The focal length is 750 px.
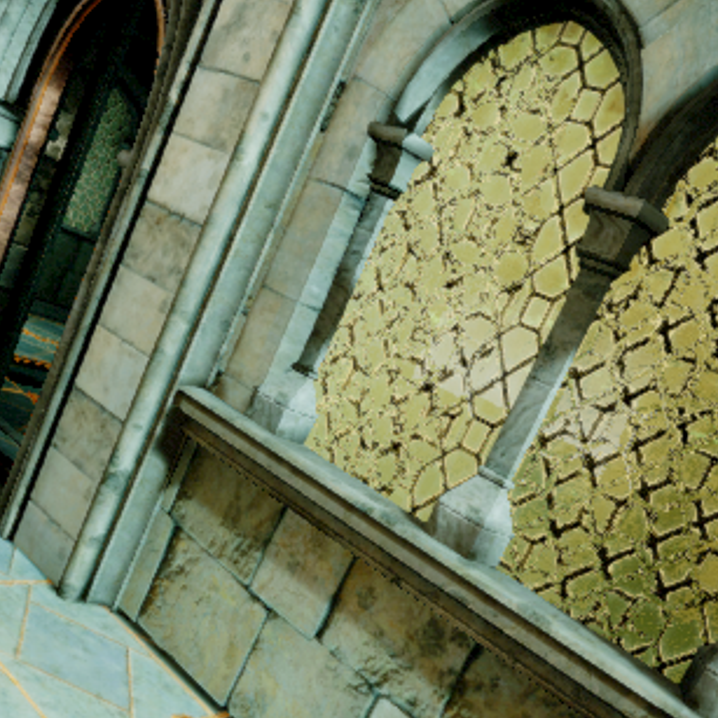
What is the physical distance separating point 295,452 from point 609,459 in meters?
28.4

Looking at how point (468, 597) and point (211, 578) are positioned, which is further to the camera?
point (211, 578)

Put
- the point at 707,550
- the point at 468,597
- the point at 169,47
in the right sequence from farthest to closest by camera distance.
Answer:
the point at 707,550
the point at 169,47
the point at 468,597

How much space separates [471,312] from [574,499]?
18.6 feet

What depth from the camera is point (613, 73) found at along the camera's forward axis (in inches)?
100

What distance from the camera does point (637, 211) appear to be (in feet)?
7.32

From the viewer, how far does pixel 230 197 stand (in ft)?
10.1

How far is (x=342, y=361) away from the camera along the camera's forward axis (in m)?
2.99

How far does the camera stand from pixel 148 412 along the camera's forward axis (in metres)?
3.12

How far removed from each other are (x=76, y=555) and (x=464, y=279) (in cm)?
1479

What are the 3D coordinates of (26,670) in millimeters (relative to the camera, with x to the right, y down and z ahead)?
(-1158, 1099, 2570)

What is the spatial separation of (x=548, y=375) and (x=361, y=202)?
1.04 meters

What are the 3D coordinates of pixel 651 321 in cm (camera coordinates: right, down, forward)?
(582, -67, 1473)

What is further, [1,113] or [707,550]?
[707,550]

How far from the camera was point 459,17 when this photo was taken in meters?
2.83

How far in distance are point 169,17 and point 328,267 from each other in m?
1.49

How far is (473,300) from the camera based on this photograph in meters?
17.1

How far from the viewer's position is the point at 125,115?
34.5 ft

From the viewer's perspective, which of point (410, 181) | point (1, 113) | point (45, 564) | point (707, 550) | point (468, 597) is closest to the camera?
point (468, 597)

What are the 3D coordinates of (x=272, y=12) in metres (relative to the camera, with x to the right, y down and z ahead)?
(-0.31, -1.28, 3.17)

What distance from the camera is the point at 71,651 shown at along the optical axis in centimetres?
279

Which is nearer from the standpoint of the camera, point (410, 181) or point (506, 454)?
point (506, 454)

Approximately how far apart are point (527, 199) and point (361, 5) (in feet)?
46.1
